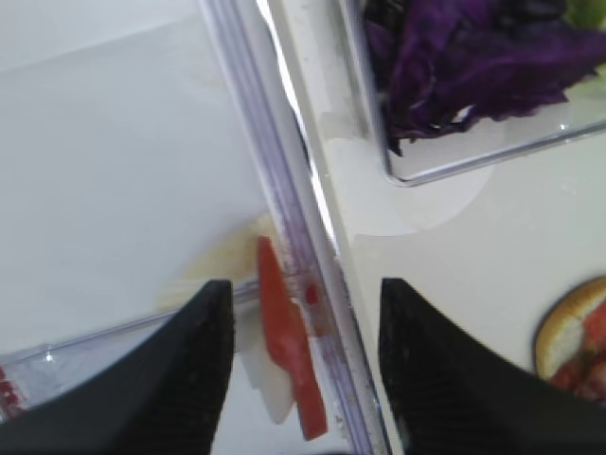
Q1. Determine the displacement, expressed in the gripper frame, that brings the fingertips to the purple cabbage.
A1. Roughly 61 millimetres right, 56 millimetres up and 85 millimetres forward.

